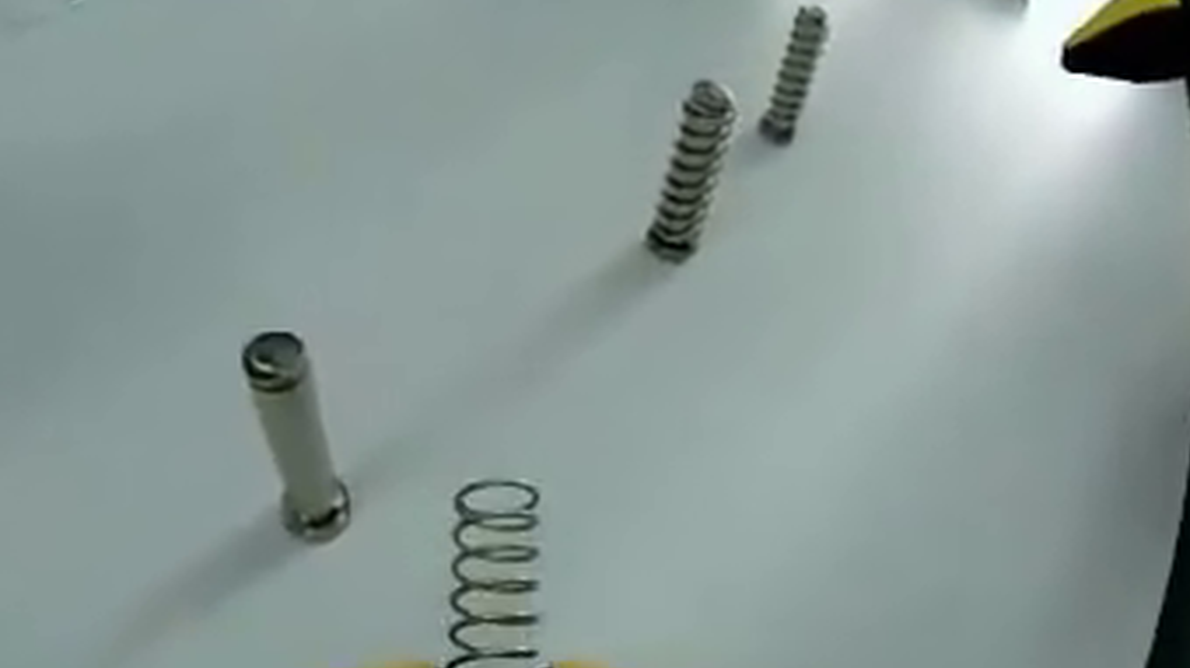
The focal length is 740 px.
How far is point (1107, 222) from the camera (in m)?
0.282
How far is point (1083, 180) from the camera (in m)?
0.306
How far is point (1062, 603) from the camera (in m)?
0.155
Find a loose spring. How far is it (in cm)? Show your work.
Position in the image: (495, 613)
Opposite edges: (449, 624), (537, 624)
Apparent span = 537 - 449 = 88 px
True span ≈ 1.9 cm
Distance from the camera = focal length · true span / apparent span = 740 · 1.9 / 88 = 16.0 cm
